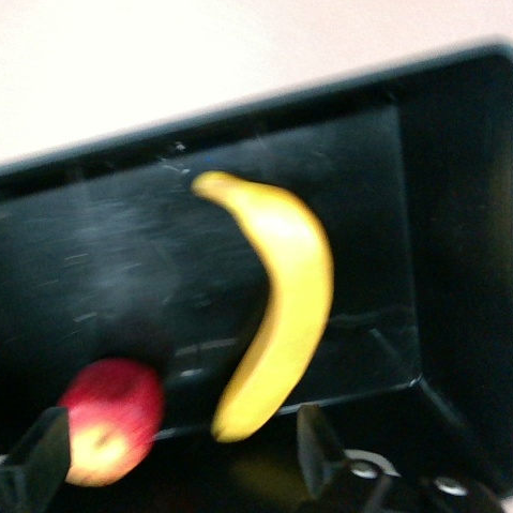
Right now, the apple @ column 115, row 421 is 0.111 meters from the gripper tips.
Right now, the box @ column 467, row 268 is 0.179 meters from the gripper tips.
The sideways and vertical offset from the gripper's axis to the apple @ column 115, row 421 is 0.051 meters left and 0.045 meters down.
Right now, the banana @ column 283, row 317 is 0.114 meters from the gripper tips.
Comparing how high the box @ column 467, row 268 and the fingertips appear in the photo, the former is higher.
